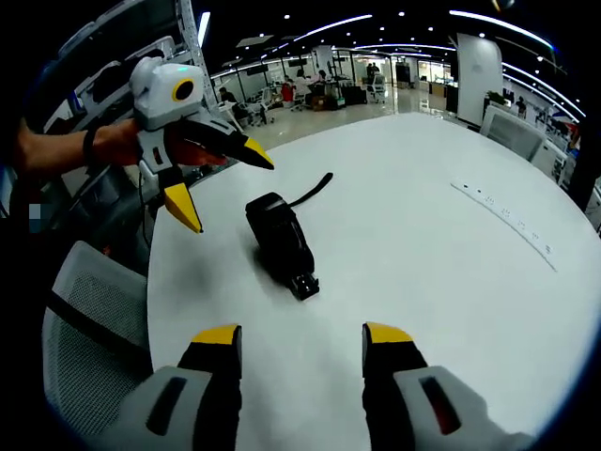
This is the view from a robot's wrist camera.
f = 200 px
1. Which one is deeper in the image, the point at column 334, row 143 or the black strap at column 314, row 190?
The point at column 334, row 143.
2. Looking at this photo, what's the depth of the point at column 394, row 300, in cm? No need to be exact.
19 centimeters.
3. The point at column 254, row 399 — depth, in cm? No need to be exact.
13 centimeters.
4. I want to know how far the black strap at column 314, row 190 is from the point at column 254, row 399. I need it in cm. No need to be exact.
32 centimeters.
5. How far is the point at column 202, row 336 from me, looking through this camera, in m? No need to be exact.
0.08 meters.
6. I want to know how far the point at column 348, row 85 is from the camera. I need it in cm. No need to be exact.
382 centimeters.
